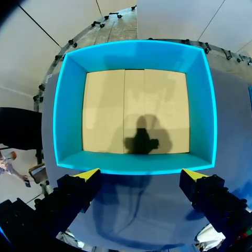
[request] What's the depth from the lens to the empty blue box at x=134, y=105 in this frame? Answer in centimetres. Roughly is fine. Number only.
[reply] 34
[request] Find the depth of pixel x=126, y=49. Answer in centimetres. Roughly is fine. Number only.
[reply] 24
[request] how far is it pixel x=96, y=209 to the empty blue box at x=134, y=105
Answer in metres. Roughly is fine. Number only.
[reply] 0.44
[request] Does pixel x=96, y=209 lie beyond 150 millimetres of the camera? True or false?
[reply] true
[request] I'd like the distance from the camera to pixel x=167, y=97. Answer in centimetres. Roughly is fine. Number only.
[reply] 33
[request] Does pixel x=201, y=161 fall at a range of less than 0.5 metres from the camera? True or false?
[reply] true
